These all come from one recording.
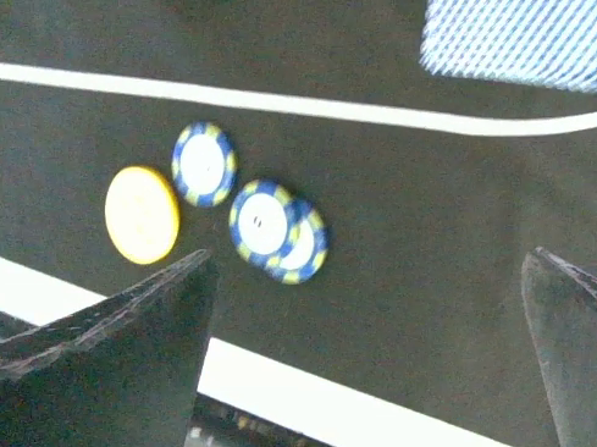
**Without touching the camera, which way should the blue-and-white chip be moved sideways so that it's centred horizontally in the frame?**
right

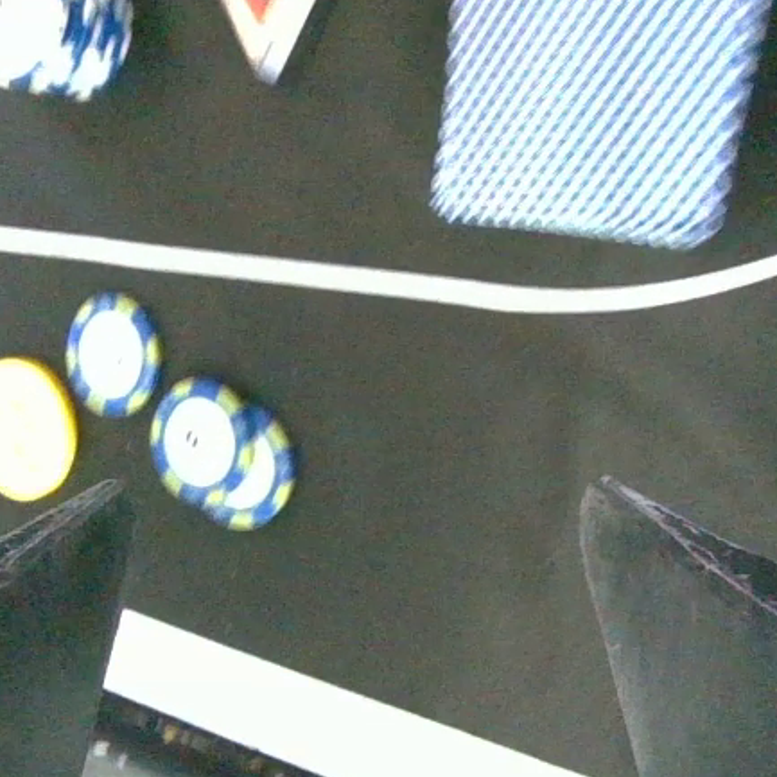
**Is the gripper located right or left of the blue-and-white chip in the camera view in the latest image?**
right

